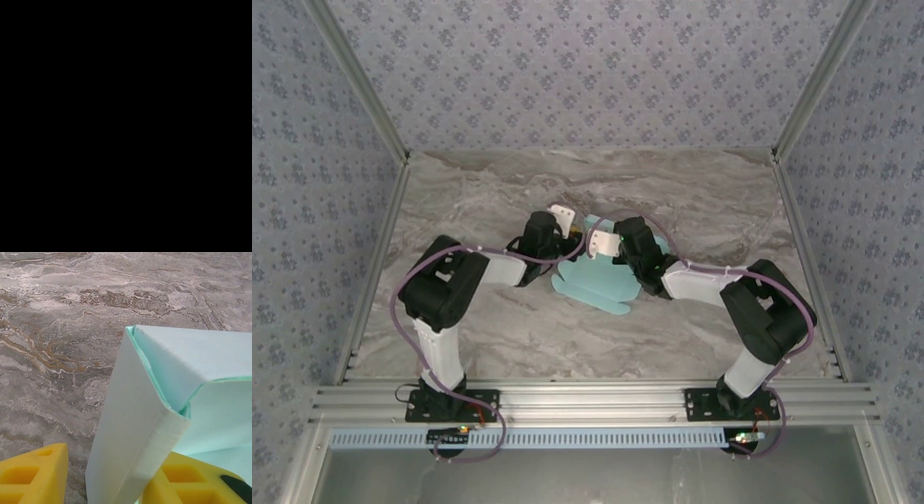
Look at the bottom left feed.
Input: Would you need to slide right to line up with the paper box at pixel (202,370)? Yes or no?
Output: Yes.
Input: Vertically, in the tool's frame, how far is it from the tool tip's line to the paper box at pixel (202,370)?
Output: 2.0 in up.
